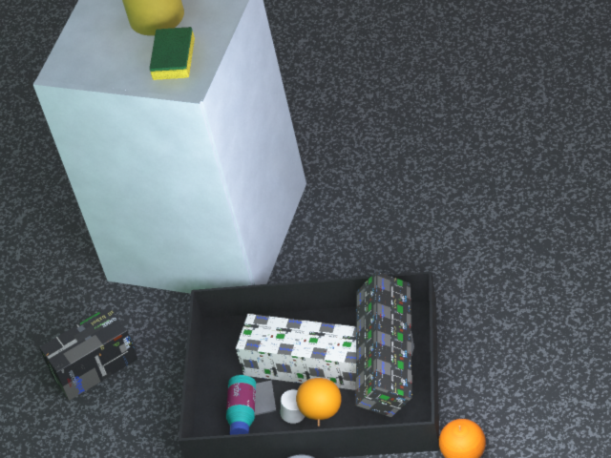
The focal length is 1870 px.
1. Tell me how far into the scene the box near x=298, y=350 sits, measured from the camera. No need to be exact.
about 3.0 metres
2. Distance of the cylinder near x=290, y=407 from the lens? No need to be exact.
about 3.0 metres
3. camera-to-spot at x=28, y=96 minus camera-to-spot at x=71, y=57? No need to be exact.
about 0.7 metres
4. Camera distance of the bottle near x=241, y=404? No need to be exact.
about 3.0 metres
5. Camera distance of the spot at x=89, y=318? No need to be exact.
about 3.1 metres
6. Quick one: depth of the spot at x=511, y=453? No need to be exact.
about 2.9 metres
